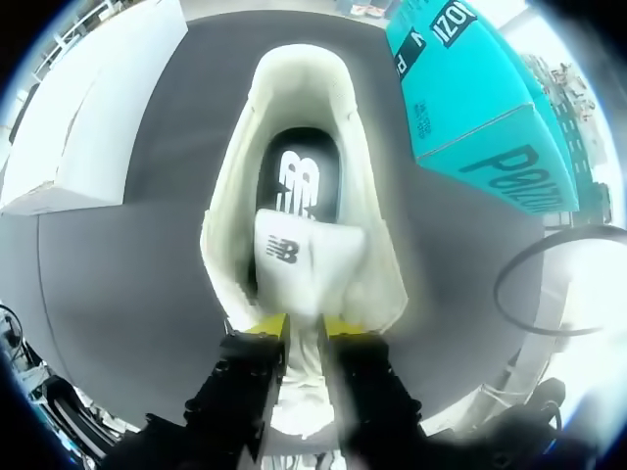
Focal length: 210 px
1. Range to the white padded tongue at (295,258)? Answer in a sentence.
The range from the camera to the white padded tongue at (295,258) is 11.2 centimeters.
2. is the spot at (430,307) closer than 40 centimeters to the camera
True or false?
True.
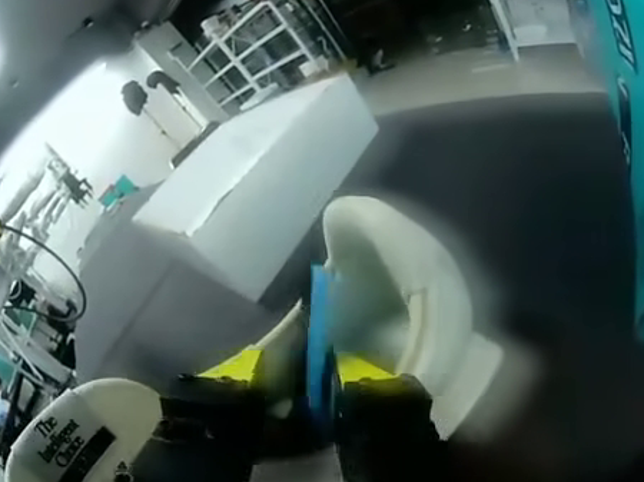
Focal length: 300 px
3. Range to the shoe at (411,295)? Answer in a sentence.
The range from the camera to the shoe at (411,295) is 11.1 centimeters.
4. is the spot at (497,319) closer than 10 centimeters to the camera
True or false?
False.
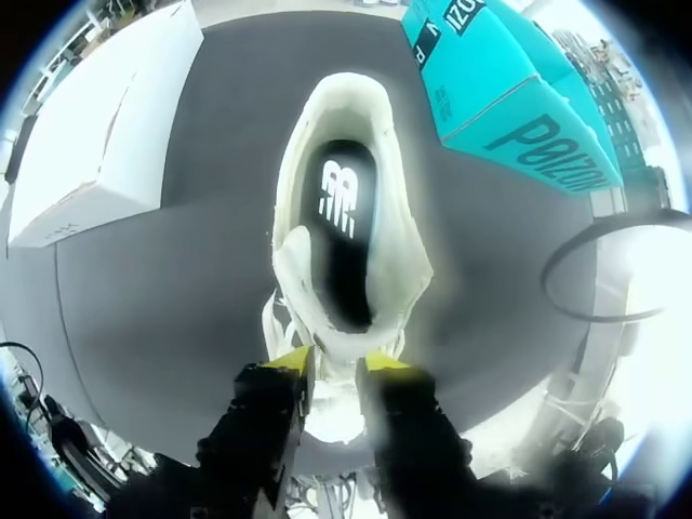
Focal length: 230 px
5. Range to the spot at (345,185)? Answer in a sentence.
The range from the camera to the spot at (345,185) is 19.4 centimeters.
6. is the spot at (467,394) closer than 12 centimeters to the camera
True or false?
False.
